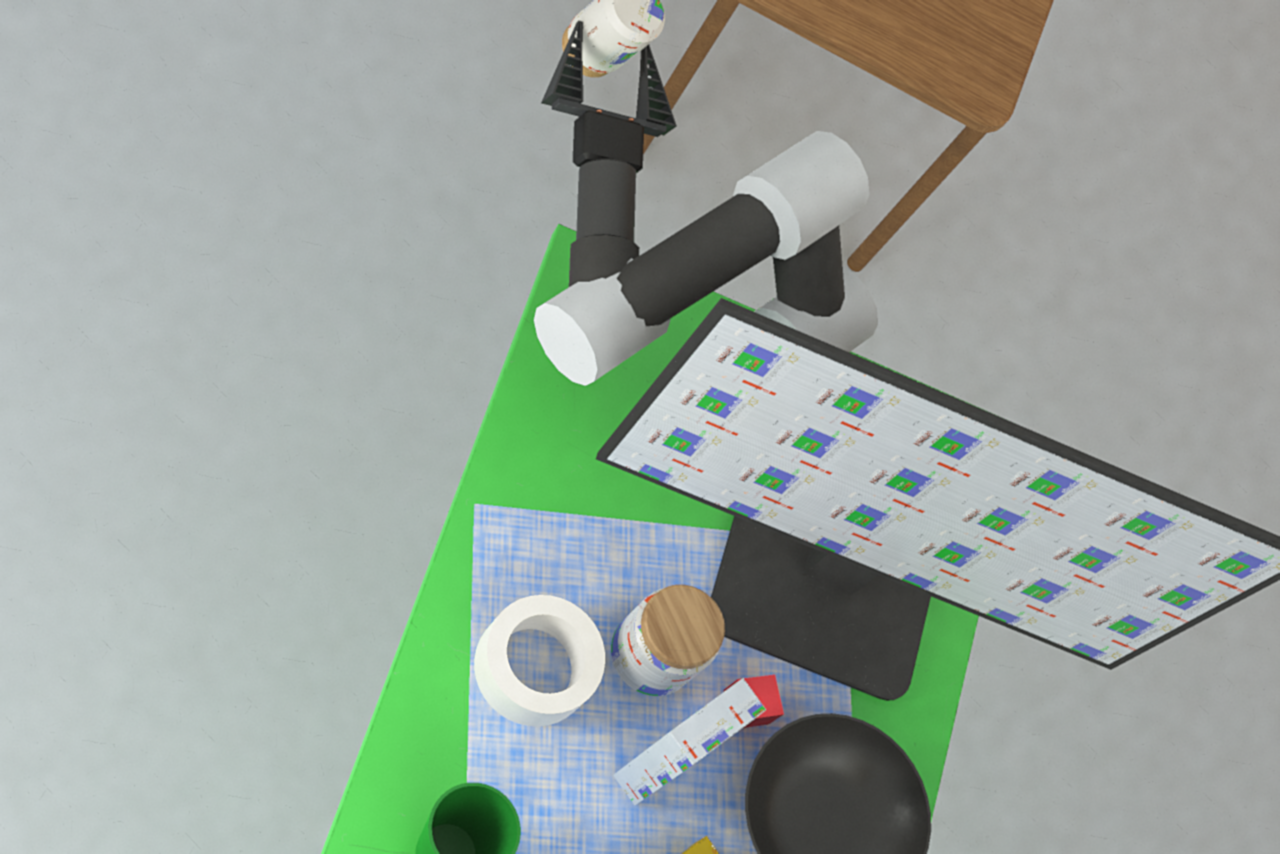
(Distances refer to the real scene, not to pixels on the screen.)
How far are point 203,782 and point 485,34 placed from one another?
1215mm

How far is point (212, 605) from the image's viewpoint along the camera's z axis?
105.62 inches

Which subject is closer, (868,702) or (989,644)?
(868,702)

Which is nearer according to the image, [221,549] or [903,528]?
[903,528]

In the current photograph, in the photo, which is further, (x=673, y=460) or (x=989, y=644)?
(x=989, y=644)

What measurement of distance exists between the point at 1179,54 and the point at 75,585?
206.8 cm

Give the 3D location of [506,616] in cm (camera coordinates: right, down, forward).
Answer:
(-12.3, 17.5, 191.9)

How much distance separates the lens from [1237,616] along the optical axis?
317.1cm

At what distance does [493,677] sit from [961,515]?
17.62 inches

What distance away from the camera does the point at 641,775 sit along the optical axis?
6.206ft

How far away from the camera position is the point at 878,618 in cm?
208.2

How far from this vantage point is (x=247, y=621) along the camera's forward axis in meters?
2.689

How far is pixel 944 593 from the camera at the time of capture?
1.997 meters

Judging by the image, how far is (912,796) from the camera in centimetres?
199.0

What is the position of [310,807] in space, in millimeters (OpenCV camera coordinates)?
(-416, 480, 2624)

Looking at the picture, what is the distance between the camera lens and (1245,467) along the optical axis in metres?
3.282

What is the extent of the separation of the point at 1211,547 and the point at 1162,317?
163.2cm

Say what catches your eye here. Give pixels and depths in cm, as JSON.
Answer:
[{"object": "jar", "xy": [615, 32], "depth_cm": 191.9}, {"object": "monitor", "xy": [914, 512], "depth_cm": 187.0}]
